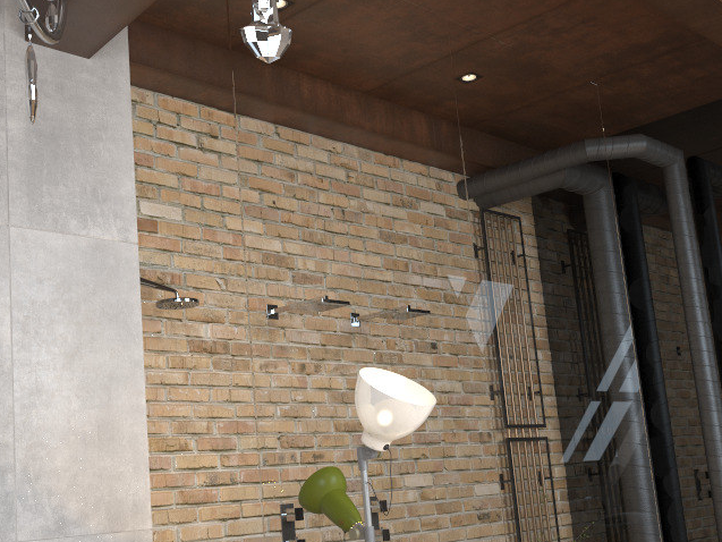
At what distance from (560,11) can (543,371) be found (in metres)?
1.73

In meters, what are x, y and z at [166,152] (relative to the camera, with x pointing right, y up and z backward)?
(-0.93, 0.57, -4.78)

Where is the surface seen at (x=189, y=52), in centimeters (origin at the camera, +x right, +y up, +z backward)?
(-81, 103, -475)

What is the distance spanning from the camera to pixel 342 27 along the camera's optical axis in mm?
4266

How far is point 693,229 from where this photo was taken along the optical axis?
20.4 feet

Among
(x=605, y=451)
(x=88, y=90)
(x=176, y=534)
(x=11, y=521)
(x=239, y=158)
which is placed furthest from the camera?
(x=605, y=451)

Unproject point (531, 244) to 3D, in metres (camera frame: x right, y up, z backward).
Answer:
(0.83, 0.13, -5.03)

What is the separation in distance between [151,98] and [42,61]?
3.15 feet

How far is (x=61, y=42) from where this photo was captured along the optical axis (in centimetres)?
387

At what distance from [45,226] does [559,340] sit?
259cm

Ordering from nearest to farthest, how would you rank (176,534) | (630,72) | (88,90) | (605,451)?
1. (88,90)
2. (176,534)
3. (605,451)
4. (630,72)

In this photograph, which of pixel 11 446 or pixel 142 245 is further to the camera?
pixel 142 245

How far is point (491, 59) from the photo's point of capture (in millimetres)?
5116

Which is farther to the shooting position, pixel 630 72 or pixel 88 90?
pixel 630 72

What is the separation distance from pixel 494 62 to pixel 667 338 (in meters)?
2.32

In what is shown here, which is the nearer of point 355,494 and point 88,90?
point 355,494

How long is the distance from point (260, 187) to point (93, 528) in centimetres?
139

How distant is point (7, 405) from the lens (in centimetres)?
343

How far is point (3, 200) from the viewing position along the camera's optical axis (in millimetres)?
3590

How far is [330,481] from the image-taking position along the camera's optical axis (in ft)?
11.0

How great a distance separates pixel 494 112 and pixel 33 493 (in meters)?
2.87

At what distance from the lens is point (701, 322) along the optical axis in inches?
239

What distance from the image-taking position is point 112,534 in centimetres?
364
